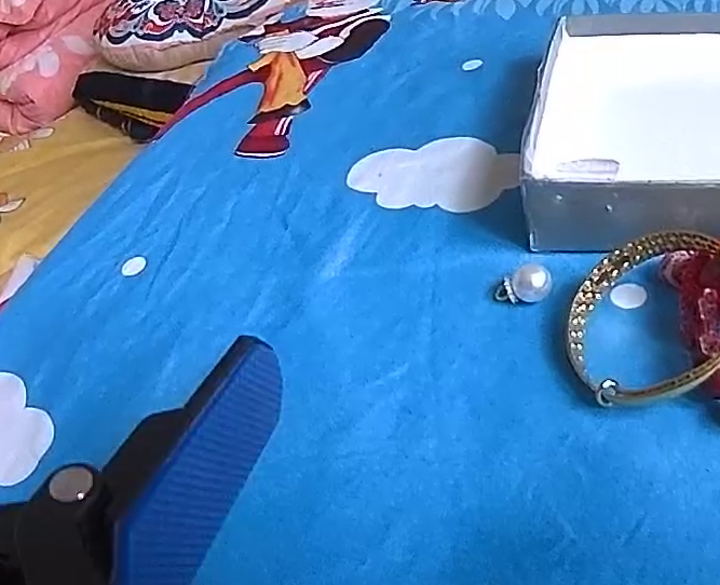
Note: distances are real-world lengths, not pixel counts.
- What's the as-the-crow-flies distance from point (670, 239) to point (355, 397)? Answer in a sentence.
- In the real scene, point (670, 239) and point (355, 397) are separated by 0.115 m, point to point.
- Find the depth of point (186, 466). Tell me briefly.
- The range from the camera to point (186, 466) is 0.091 m.
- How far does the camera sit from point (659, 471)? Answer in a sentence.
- In this image, the depth of point (659, 471) is roughly 0.164 m.
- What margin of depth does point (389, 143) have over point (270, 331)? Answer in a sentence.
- Along the optical axis, point (389, 143) is offset behind point (270, 331) by 0.083 m.
